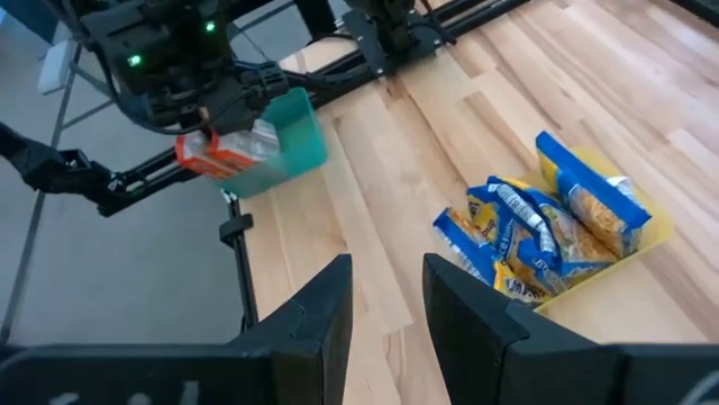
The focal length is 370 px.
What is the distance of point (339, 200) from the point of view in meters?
0.549

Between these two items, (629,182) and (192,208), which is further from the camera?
(192,208)

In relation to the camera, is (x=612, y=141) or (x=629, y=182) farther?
(x=612, y=141)

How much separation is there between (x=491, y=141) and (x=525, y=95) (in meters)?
0.094

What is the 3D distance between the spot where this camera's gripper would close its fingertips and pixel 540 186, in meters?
0.317

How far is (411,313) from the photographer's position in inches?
17.18

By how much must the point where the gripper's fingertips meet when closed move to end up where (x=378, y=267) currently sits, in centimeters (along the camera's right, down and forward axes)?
(1.8, 6.2, 36.9)

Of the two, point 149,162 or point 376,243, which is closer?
point 376,243

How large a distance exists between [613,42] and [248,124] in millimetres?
536

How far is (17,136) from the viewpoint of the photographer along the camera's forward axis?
55.4 centimetres

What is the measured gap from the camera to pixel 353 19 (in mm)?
710

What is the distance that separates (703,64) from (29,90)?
15.052 feet

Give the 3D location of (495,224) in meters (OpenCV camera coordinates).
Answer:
(0.140, 0.019, 0.363)

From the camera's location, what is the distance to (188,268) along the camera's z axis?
5.611 feet

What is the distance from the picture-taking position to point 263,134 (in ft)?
1.783

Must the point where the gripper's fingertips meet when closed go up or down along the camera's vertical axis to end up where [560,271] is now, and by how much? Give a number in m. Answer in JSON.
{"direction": "down", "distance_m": 0.038}

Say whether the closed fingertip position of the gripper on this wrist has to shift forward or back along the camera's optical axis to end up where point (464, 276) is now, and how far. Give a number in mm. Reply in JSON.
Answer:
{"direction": "back", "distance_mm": 21}

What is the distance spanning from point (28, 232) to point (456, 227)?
289.6cm

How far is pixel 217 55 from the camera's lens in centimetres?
41.1

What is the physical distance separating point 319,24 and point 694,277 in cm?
91.9

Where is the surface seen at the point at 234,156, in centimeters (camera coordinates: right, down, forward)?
(-17.2, -6.9, 51.4)

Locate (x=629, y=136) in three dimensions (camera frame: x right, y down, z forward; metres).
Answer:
(0.345, -0.086, 0.452)

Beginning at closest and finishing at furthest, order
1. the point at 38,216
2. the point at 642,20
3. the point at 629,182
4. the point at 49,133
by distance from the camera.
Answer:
1. the point at 629,182
2. the point at 642,20
3. the point at 38,216
4. the point at 49,133

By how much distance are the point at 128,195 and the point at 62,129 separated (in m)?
2.813

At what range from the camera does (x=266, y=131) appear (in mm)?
556

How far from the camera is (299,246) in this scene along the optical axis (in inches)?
21.01

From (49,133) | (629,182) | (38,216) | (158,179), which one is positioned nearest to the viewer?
(629,182)
